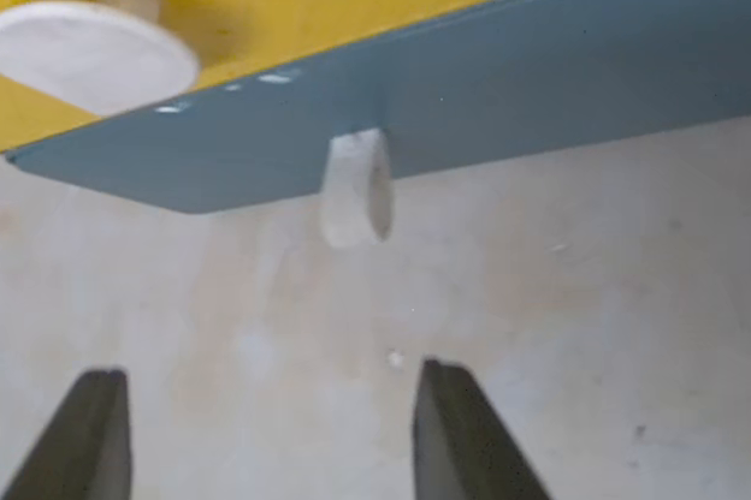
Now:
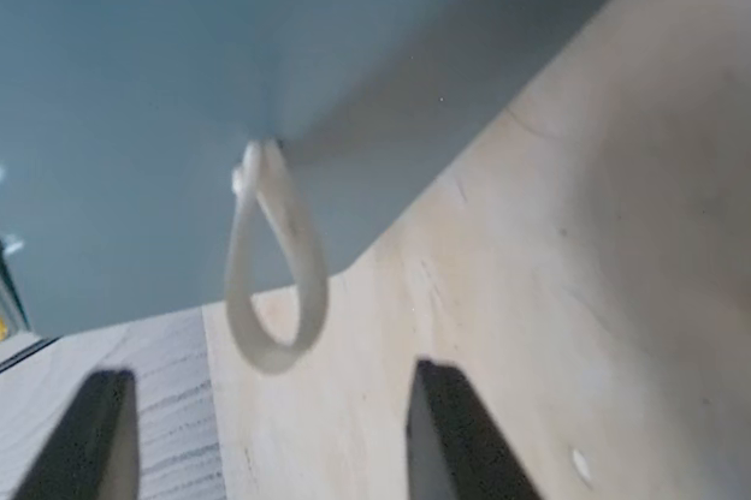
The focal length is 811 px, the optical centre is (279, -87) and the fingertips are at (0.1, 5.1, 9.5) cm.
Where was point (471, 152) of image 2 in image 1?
[408, 180]
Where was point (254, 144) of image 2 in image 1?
[376, 130]
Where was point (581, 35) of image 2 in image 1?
[518, 158]
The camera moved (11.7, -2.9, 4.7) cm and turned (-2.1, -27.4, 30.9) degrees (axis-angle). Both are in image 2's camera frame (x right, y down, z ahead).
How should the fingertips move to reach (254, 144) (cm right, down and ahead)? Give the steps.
In image 1: (376, 130)
Lens distortion: small
With the camera's turn undone = (376, 130) rotated by (2.1, 27.4, -30.9) degrees = (930, -72)
Disparity in x = 930 - 254 = 676 px
Pixels from centre = 930 - 279 = 651 px
Depth = (focal length · move right - pixels from centre · move ahead) / disparity = (811 · 11.7 - 651 · 4.7) / 676 = (9488.7 - 3059.7) / 676 = 6429 / 676 = 9.5 cm
Right of the camera ≈ -0.3 cm
Down from the camera ≈ 2.5 cm
From the fingertips = (right, down, depth) - fingertips = (-0.3, 2.5, 9.5) - (0.1, 5.1, 9.5) = (-0.4, -2.6, 0.0) cm
Would closing now pinch that exact spot? no
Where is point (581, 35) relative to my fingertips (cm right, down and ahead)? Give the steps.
In image 1: (518, 158)
Lens distortion: small
With the camera's turn undone = (518, 158) rotated by (2.1, 27.4, -30.9) degrees = (1168, -132)
Disparity in x = 1168 - 581 = 587 px
Pixels from centre = 1168 - 279 = 889 px
Depth = (focal length · move right - pixels from centre · move ahead) / disparity = (811 · 11.7 - 889 · 4.7) / 587 = (9488.7 - 4178.3) / 587 = 5310.4 / 587 = 9.0 cm
Right of the camera = (x - centre x) · depth / focal length = (581 - 279) · 9.0 / 811 = 3.4 cm
Down from the camera = (y - centre y) · depth / focal length = (35 - (-87)) · 9.0 / 811 = 1.4 cm
From the fingertips = (right, down, depth) - fingertips = (3.4, 1.4, 9.0) - (0.1, 5.1, 9.5) = (3.3, -3.7, -0.5) cm
Would closing now pinch that exact spot? no
